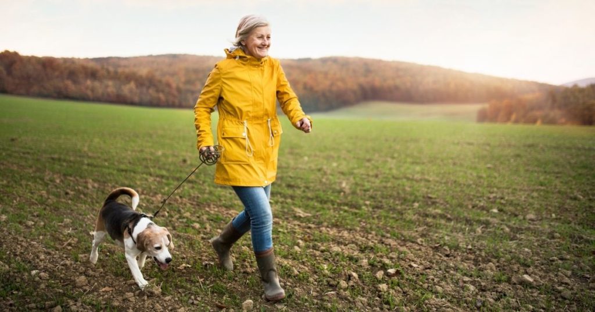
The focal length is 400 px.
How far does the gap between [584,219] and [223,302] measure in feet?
18.8

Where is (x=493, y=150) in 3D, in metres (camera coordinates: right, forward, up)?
(7.08, 14.59, 0.20)

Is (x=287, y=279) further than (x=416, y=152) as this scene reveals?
No

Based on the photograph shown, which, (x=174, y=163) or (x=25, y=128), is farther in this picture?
(x=25, y=128)

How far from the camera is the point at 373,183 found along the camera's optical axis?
887cm

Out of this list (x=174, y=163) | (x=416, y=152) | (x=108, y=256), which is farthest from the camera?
(x=416, y=152)

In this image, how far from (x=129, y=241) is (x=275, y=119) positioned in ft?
5.65

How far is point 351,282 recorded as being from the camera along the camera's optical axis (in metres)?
4.17

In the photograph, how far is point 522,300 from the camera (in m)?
3.87

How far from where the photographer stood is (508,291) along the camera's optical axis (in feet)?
13.2

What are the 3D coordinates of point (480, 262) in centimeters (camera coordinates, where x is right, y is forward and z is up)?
(213, 471, -124)

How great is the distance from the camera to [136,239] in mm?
3592

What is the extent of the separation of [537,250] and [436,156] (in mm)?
8332

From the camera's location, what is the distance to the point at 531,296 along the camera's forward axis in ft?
12.9

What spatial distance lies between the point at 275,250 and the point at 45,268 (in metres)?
2.44

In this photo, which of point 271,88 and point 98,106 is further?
point 98,106

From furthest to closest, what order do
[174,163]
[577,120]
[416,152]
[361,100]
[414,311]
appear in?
[361,100] → [577,120] → [416,152] → [174,163] → [414,311]

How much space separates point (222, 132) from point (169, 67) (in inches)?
1476

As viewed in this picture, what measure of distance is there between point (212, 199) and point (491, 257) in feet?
14.7

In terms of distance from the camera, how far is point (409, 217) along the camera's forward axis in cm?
638

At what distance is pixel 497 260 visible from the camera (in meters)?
4.76

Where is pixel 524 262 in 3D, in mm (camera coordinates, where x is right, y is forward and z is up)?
(2624, 4676, -1226)

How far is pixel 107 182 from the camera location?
8.02 metres
